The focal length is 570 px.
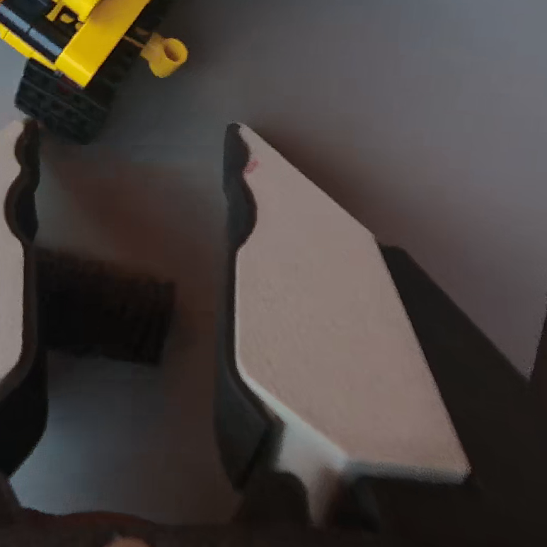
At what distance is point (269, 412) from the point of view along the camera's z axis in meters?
0.073

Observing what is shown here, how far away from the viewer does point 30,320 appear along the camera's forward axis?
0.075m

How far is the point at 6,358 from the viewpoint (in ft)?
0.230

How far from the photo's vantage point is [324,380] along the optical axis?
0.256ft

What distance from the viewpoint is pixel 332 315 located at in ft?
0.284

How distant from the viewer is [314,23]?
0.173 meters

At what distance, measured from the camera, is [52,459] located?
0.447 ft

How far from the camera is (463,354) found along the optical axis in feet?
0.281
